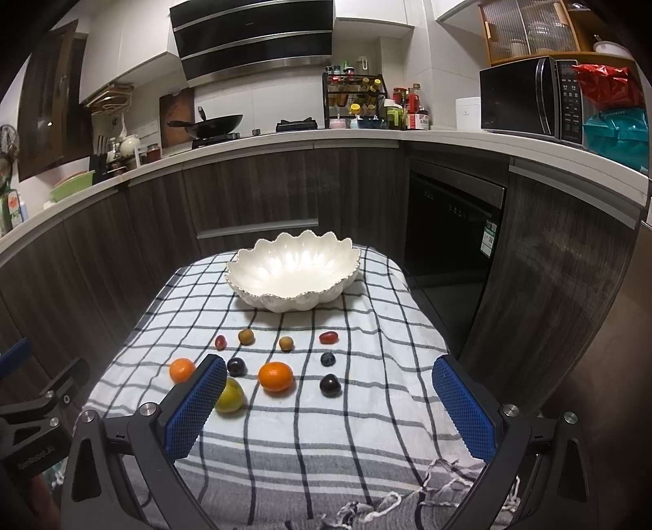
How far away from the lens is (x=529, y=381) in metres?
0.363

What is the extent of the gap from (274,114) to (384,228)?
3.240 feet

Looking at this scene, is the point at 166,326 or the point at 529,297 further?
the point at 166,326

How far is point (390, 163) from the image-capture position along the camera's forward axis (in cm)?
97.2

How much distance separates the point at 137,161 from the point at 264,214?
104.3 centimetres

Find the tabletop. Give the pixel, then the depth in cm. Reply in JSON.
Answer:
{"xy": [367, 408], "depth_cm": 27.8}

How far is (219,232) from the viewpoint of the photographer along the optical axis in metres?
1.076

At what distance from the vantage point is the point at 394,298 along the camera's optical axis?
1.570 ft

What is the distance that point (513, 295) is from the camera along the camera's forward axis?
435mm

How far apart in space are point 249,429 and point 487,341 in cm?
58.1

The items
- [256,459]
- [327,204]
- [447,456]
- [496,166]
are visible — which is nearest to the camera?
[447,456]

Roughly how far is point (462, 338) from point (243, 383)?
0.642 metres

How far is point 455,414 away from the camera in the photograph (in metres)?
0.080

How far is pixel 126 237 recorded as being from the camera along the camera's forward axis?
93.9 cm

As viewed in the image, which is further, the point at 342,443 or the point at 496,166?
the point at 496,166

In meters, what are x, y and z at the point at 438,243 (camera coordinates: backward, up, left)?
(-0.799, 0.129, -0.374)

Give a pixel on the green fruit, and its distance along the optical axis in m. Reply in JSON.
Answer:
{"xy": [233, 398], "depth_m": 0.273}

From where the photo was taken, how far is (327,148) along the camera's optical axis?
92.5 cm

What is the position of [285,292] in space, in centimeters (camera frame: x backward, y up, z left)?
(-51.6, -2.5, 9.1)
